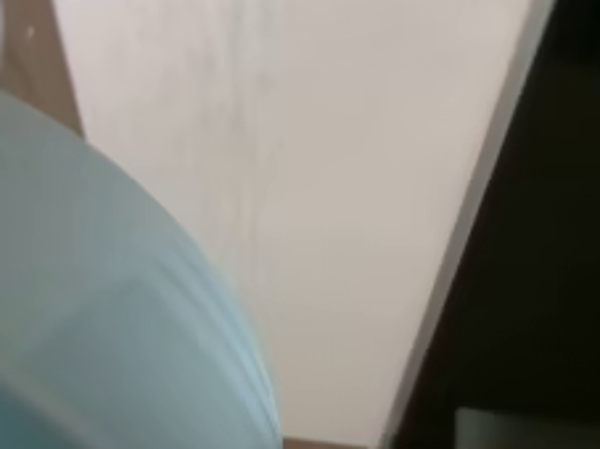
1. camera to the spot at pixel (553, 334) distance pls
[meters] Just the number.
1.053
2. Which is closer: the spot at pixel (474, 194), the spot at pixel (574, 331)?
spot at pixel (474, 194)
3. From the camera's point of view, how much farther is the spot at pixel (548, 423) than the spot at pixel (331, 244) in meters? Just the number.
0.398
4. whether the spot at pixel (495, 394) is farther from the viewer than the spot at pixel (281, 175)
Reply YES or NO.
YES
